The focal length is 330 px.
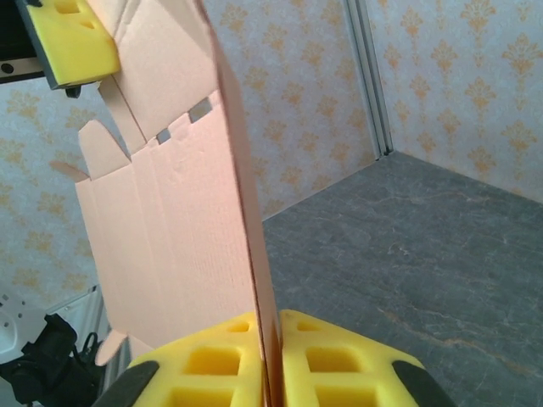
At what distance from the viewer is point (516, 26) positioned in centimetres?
44.7

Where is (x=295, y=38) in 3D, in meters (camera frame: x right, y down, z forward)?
(0.045, -0.352, 0.717)

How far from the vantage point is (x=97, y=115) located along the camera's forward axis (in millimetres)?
648

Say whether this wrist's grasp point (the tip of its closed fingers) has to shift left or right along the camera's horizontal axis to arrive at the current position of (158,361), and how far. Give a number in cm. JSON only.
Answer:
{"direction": "left", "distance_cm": 2.3}

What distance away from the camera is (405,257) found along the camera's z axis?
0.522 m

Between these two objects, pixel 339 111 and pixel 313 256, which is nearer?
pixel 313 256

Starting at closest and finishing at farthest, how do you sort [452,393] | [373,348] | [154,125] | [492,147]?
[373,348] < [154,125] < [452,393] < [492,147]

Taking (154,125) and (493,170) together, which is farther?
(493,170)

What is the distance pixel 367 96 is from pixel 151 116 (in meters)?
0.751

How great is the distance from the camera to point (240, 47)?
2.257ft

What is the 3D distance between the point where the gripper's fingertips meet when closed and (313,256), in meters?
0.517

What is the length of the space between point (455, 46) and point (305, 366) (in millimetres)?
640

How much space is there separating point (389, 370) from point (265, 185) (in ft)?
2.521

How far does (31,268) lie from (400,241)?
2.505 ft

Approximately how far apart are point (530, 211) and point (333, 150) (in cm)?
44.5

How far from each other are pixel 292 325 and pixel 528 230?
1.788 ft

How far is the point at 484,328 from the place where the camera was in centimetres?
38.7

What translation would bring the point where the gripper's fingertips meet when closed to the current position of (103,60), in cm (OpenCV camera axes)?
(-7.9, -10.0, 5.9)

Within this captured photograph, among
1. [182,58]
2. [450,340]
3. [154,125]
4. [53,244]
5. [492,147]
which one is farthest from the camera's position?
[53,244]

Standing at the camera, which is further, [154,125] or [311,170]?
[311,170]

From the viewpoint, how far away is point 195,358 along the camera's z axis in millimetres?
70

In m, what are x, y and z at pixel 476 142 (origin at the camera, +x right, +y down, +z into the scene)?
(0.365, -0.105, 0.597)

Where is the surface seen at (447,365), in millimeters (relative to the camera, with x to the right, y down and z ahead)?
(194, 184, 369)

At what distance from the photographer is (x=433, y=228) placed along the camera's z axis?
55.3 centimetres

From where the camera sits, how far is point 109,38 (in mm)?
148

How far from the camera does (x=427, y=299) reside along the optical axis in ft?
1.465

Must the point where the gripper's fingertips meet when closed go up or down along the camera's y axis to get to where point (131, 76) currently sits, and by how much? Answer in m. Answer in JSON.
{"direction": "up", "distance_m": 0.091}
